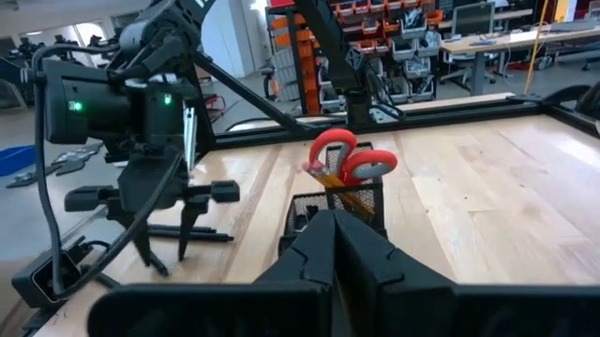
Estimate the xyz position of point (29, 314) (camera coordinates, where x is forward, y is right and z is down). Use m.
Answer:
(0.347, -0.313, 0.164)

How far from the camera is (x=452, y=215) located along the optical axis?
36.6 cm

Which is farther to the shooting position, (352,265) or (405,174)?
(405,174)

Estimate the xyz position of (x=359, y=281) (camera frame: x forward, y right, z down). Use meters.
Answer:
(0.070, 0.013, 0.025)

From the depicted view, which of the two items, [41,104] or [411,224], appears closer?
[41,104]

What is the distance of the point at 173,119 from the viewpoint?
321 millimetres

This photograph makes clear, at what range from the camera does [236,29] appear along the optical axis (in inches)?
185.81

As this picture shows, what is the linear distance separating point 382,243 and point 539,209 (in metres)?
0.378

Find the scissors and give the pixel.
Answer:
[342, 160]

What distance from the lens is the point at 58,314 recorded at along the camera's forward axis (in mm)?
322

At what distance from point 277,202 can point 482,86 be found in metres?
2.526

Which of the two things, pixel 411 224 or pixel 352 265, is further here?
pixel 411 224

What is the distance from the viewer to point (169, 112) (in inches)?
12.43

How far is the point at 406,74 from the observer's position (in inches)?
81.66

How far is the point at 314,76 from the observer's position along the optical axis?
8.606 feet

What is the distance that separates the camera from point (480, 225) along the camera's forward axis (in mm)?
343

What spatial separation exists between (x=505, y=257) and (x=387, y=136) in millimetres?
364

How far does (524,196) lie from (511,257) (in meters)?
0.122
